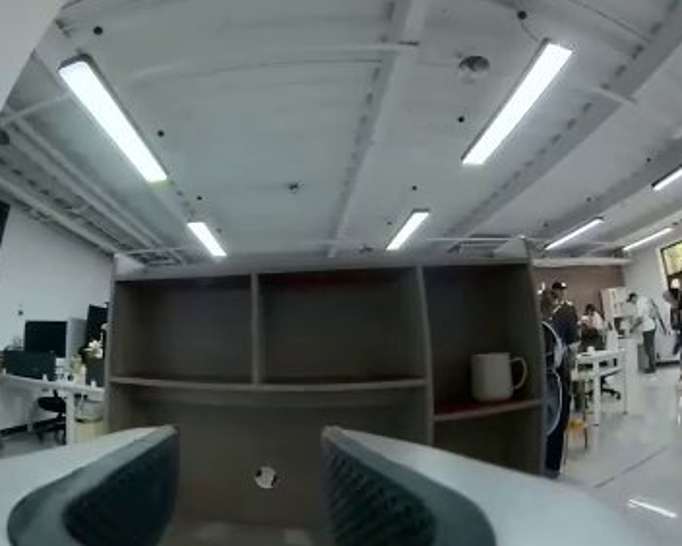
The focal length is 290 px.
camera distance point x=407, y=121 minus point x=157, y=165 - 0.63 m
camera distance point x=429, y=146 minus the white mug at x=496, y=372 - 2.19 m
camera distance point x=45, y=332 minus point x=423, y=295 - 1.18 m
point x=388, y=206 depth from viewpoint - 3.89 m
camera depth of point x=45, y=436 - 1.84 m
